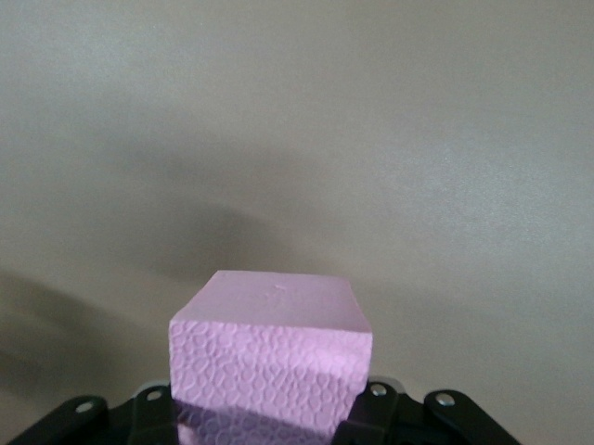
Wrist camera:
what is distance of the point at x=369, y=155 to the camera
Tell me briefly.
Around 11.0 inches.
Would the point at x=197, y=416 be farther from the viewpoint than the point at x=238, y=87?
no
Depth reading at the point at x=279, y=327? Tell me briefly.
Somewhere near 4.0 inches.
Tell me how far into the scene the point at x=436, y=163 sits, measured from the camera. Tell me briefly.
Somewhere near 10.9 inches.
Estimate the camera's range to the point at x=213, y=110. Tell me briefly.
11.2 inches, roughly.
Let me know the depth of the point at x=362, y=67. Tell me briefly.
Estimated at 10.7 inches.
how far is the point at x=238, y=87 from the point at x=369, y=155 in real life
Tell me briefly.
~4.6 inches
